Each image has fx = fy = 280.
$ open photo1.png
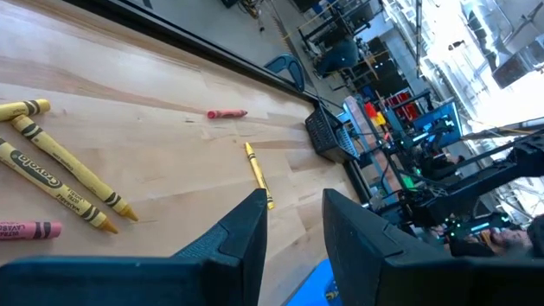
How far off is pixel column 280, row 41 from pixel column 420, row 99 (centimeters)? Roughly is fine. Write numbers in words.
Two hundred fifty-one centimetres.
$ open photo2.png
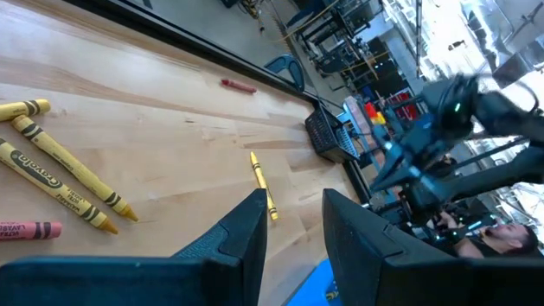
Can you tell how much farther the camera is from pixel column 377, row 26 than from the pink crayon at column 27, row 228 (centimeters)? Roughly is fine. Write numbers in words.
Four hundred thirty-three centimetres.
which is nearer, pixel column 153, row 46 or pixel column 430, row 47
Pixel column 153, row 46.
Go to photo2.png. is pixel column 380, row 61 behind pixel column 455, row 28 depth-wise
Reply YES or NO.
YES.
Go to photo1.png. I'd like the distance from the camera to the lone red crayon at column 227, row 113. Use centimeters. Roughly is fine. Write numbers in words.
Thirty-seven centimetres.
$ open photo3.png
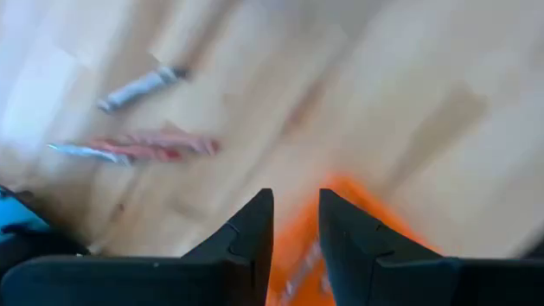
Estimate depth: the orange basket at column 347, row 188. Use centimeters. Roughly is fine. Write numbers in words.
Twenty-five centimetres.
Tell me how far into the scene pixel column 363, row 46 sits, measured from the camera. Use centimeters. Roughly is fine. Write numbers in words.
Twenty-three centimetres.
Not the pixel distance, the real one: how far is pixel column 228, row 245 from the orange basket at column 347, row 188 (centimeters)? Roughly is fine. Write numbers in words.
Twenty centimetres.
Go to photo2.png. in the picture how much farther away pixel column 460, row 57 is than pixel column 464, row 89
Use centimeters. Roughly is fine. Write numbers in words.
Three hundred forty-eight centimetres.
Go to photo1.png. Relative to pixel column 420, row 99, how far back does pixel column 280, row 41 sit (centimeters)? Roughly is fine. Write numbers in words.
Eighty-eight centimetres.
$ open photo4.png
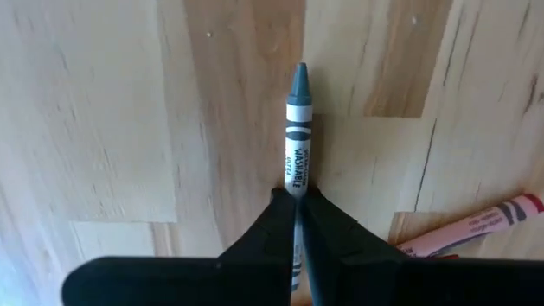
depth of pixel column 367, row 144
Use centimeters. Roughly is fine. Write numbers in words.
Ten centimetres.
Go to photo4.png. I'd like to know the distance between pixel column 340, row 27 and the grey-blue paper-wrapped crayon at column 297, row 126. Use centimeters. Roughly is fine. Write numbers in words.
Three centimetres.
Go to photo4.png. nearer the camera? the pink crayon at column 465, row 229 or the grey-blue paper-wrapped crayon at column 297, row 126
The grey-blue paper-wrapped crayon.
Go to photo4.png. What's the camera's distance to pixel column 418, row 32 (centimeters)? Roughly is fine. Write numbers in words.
Nine centimetres.
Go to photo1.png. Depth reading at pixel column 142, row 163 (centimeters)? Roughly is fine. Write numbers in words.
Twenty-three centimetres.
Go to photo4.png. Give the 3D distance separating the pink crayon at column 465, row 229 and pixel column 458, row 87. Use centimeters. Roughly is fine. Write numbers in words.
Six centimetres.
